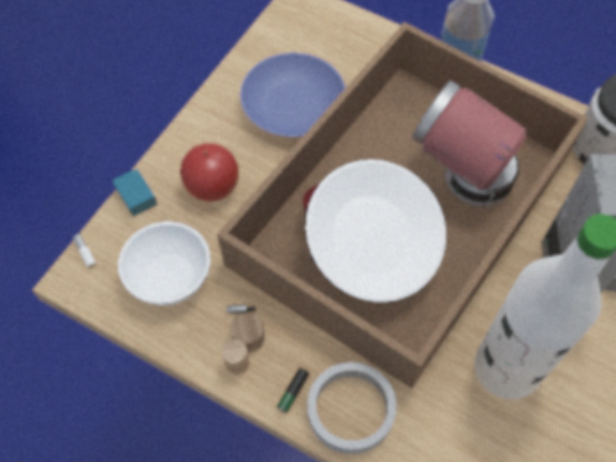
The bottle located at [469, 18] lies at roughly 35.8 inches from the camera.
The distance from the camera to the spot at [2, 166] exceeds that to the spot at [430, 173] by 40.8 inches.
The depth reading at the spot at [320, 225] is 32.0 inches.
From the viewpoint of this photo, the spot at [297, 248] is 34.6 inches away.
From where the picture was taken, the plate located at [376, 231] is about 32.9 inches away.
